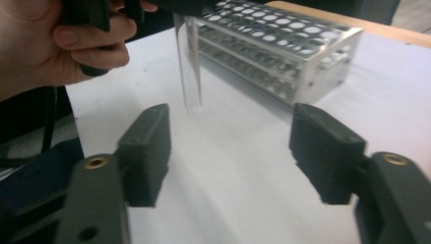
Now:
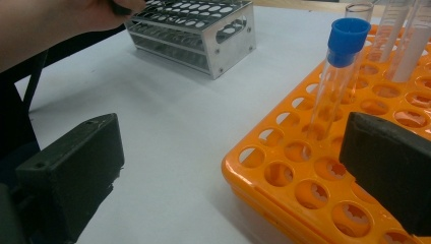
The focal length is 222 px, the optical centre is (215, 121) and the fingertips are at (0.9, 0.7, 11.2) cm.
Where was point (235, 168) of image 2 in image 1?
out of view
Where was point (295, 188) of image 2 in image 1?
out of view
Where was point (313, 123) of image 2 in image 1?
out of view
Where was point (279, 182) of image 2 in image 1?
out of view
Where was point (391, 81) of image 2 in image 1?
out of view
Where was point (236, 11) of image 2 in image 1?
[343, 40]
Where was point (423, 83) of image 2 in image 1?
out of view
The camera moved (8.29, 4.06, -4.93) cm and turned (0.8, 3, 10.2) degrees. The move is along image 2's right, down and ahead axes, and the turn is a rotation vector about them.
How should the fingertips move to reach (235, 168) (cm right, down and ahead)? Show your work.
In image 1: out of view, so can't triangulate
Depth by eye ≈ 15.2 cm
Right of the camera = (x − centre x) × depth / focal length = (235 − 215) × 15.2 / 222 = 1.4 cm
Down from the camera = (y − centre y) × depth / focal length = (168 − 121) × 15.2 / 222 = 3.2 cm
Offset = (right, down, depth) − fingertips = (1.4, 3.2, 15.2) − (0.9, 0.7, 11.2) = (0.5, 2.5, 4.0) cm
Between the fingers? no
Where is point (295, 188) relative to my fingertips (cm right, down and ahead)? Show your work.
In image 1: out of view, so can't triangulate
Depth by eye ≈ 13.4 cm
Right of the camera = (x − centre x) × depth / focal length = (295 − 215) × 13.4 / 222 = 4.8 cm
Down from the camera = (y − centre y) × depth / focal length = (188 − 121) × 13.4 / 222 = 4.0 cm
Offset = (right, down, depth) − fingertips = (4.8, 4.0, 13.4) − (0.9, 0.7, 11.2) = (3.9, 3.3, 2.2) cm
Between the fingers? no
